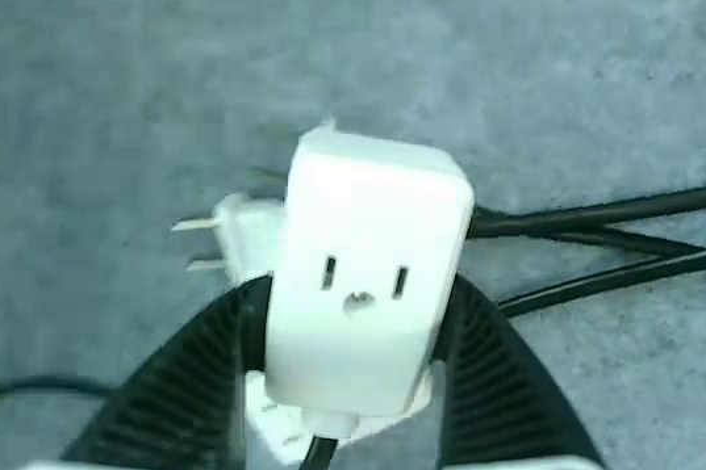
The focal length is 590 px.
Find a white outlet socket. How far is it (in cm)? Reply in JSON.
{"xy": [367, 267], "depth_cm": 10.6}
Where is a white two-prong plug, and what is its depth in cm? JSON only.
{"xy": [230, 240], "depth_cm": 15.3}
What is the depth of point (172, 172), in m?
0.16
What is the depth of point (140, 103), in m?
0.15
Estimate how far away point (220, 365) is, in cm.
9.7
